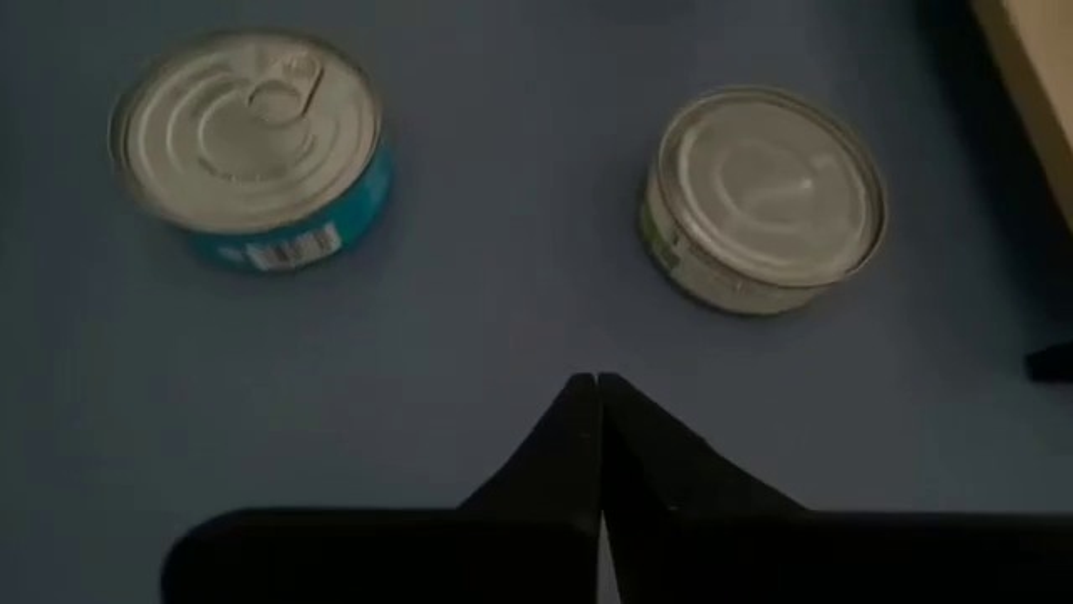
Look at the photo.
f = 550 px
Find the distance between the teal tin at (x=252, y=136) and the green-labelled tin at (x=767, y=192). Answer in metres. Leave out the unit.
0.180

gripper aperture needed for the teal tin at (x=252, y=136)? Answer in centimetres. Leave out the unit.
8.1

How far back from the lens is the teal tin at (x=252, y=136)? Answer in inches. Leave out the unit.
7.2

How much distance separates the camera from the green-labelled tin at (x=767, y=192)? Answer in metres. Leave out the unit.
0.195

